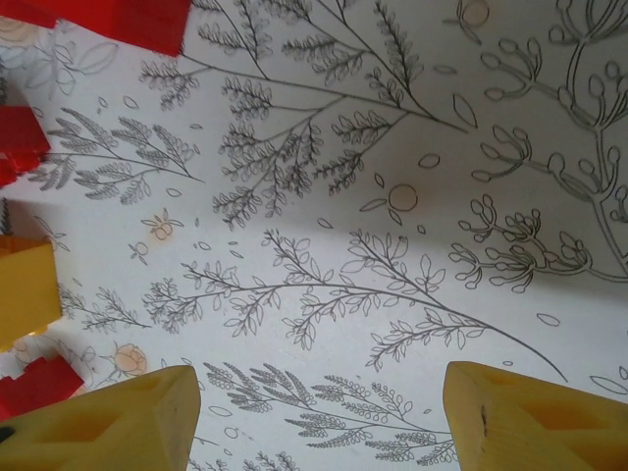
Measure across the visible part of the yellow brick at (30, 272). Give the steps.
Real span ≈ 4.2 cm
Edge pixels: (30, 239), (30, 333)
Apparent span = 333 - 239 = 94 px
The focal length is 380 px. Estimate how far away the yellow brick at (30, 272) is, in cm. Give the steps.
Distance = focal length · real span / apparent span = 380 · 4.2 / 94 = 17.0 cm
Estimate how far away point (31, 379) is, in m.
0.18
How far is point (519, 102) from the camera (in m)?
0.11
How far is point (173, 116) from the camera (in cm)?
14.0
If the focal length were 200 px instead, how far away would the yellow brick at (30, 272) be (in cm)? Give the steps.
Distance = focal length · real span / apparent span = 200 · 4.2 / 94 = 8.9 cm
